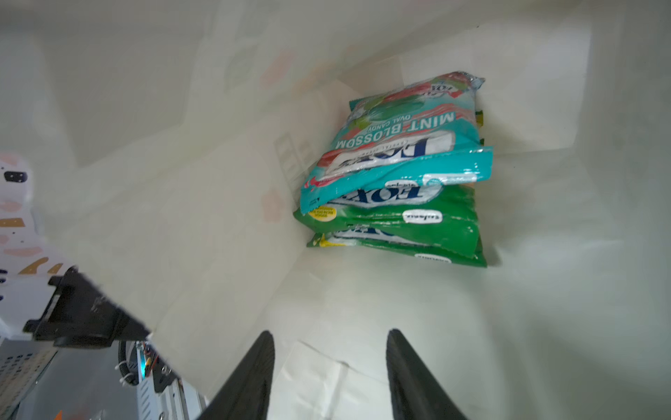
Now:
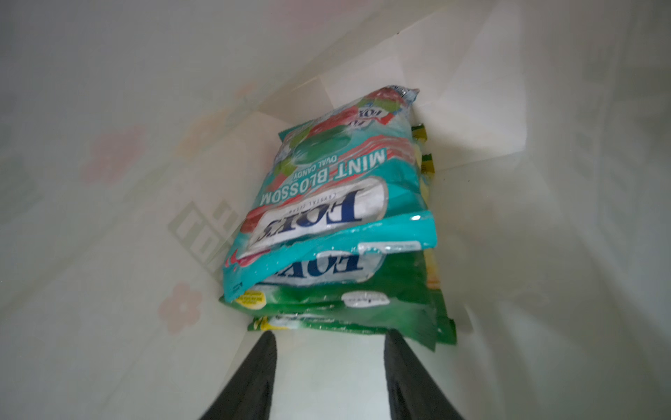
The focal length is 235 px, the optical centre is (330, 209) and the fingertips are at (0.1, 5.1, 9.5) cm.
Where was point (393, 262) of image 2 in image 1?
[448, 193]
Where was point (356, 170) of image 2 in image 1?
[427, 126]
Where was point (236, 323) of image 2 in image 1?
[299, 237]
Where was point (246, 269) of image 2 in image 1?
[325, 187]
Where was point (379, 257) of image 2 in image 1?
[437, 188]
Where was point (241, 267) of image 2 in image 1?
[319, 187]
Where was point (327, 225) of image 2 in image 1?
[401, 158]
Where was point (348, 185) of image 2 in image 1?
[419, 135]
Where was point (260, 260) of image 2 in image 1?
[338, 181]
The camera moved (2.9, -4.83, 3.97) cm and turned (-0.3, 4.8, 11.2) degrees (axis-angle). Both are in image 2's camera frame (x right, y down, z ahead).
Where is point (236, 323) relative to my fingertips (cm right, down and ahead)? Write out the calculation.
Match in image 1: (299, 237)
Lens distortion: small
With the camera's turn undone = (299, 237) rotated by (0.3, -4.8, -11.2) degrees = (285, 244)
Parallax in y = 244 - 323 = -79 px
Pixels from centre = 244 - 209 = 35 px
Depth = (focal length · move down - pixels from centre · move ahead) / parallax = (235 · (-4.83) - 35 · 3.97) / (-79) = (-1135.05 - 138.95) / (-79) = -1274 / (-79) = 16.1 cm
Right of the camera ≈ -6.5 cm
Down from the camera ≈ 7.3 cm
Offset = (right, down, depth) - fingertips = (-6.5, 7.3, 16.1) - (0.1, 5.1, 9.5) = (-6.6, 2.2, 6.6) cm
Between the fingers? no
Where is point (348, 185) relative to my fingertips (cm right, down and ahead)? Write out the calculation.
Match in image 1: (419, 135)
Lens distortion: small, but non-square pixels can throw off triangulation
Estimated depth ≈ 15.1 cm
Right of the camera = (x - centre x) · depth / focal length = (348 - 330) · 15.1 / 235 = 1.2 cm
Down from the camera = (y - centre y) · depth / focal length = (185 - 209) · 15.1 / 235 = -1.5 cm
Offset = (right, down, depth) - fingertips = (1.2, -1.5, 15.1) - (0.1, 5.1, 9.5) = (1.1, -6.6, 5.6) cm
Between the fingers? no
